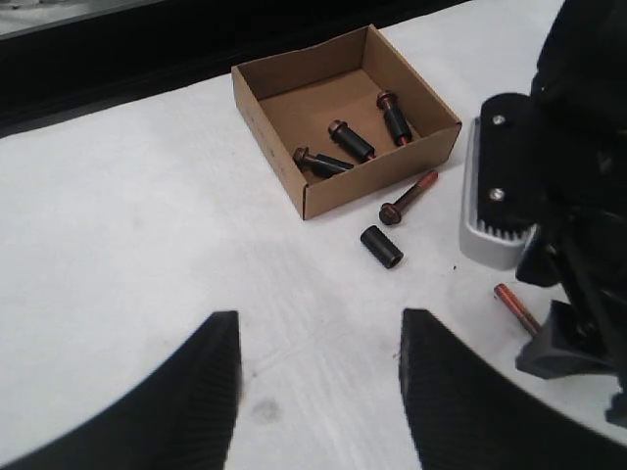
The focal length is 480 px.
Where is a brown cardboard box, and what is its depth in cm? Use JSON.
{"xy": [290, 93], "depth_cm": 48.7}
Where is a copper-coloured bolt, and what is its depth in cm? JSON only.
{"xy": [514, 305], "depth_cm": 36.2}
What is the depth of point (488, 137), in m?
0.18
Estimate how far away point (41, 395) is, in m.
0.33
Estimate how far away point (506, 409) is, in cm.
7.4
